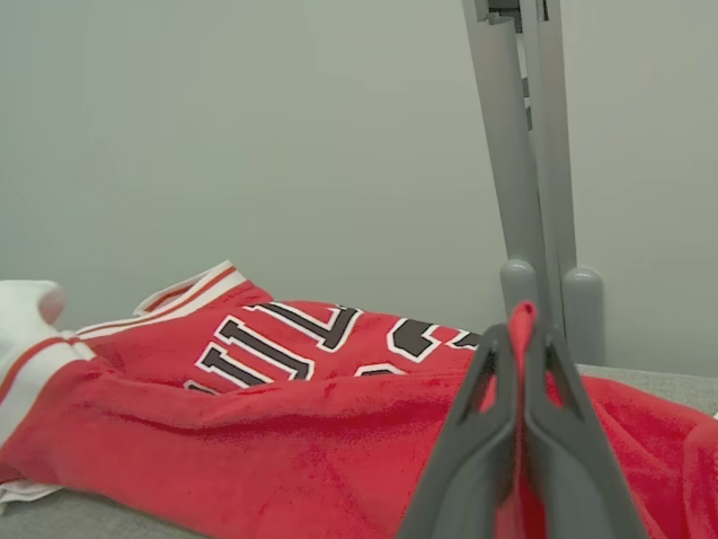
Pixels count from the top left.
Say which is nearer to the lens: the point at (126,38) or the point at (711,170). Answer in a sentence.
The point at (711,170) is closest.
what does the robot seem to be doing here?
picking up or handling a jersey
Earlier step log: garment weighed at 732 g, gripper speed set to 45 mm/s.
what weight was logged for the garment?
732 g
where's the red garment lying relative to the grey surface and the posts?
It's lying on the grey surface, in front of the grey posts.
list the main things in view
red jersey, grey posts, gripper fingers, grey surface, plain wall
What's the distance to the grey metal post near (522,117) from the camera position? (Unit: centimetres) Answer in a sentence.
The grey metal post near (522,117) sits about 45.3 cm away.
